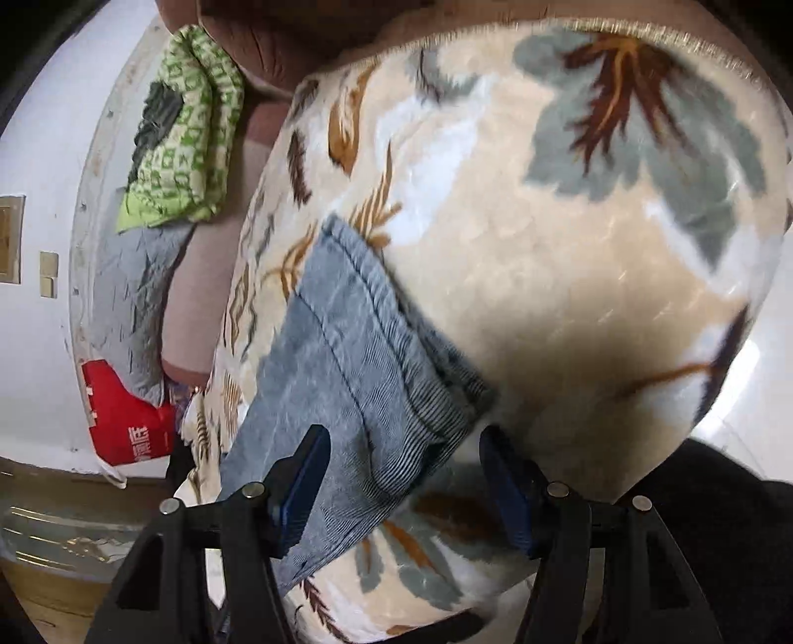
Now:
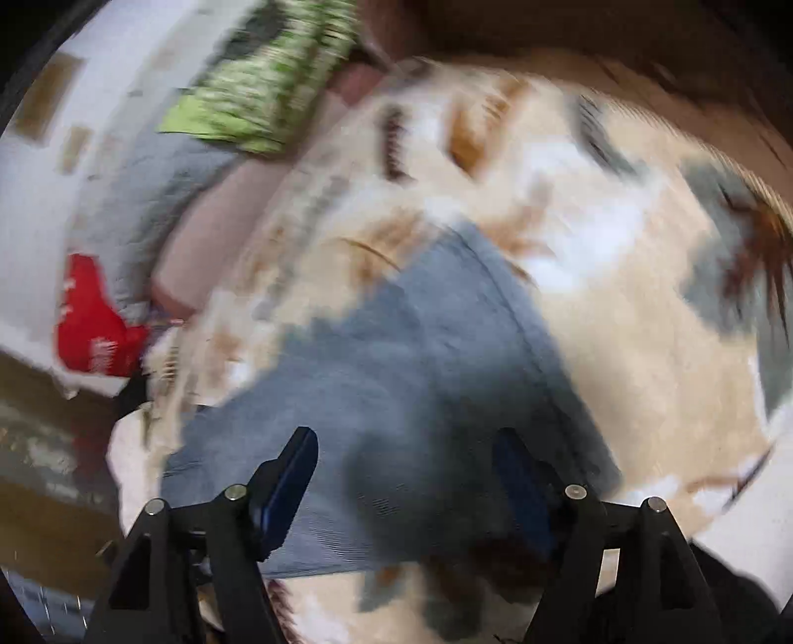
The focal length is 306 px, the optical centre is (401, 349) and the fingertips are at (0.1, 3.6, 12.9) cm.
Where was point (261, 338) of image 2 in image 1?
[246, 376]
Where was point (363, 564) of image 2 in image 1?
[347, 544]
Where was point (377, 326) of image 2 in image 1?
[300, 332]
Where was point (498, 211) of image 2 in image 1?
[369, 192]
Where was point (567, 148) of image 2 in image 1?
[409, 103]
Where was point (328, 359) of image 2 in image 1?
[284, 374]
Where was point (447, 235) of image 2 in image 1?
[320, 233]
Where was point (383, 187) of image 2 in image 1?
[296, 210]
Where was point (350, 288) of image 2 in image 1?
[281, 309]
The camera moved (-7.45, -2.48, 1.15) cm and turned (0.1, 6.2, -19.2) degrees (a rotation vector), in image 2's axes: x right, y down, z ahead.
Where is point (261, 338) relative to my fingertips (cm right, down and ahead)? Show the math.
Match in image 1: (246, 376)
Lens distortion: too large to triangulate
Depth by eye: about 30.7 cm
Right of the camera: about -15.2 cm
Down from the camera: about -1.1 cm
Offset = (right, down, depth) - fingertips = (-15.2, -1.1, 30.7) - (0.1, 3.6, 12.9) = (-15.3, -4.7, 17.8) cm
Between the fingers? no
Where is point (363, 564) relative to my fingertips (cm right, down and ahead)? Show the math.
Match in image 1: (347, 544)
Lens distortion: too large to triangulate
Depth by eye: about 16.0 cm
Right of the camera: about -2.4 cm
Down from the camera: about 13.9 cm
Offset = (right, down, depth) - fingertips = (-2.4, 13.9, 16.0) - (0.1, 3.6, 12.9) = (-2.5, 10.3, 3.1) cm
Between the fingers? no
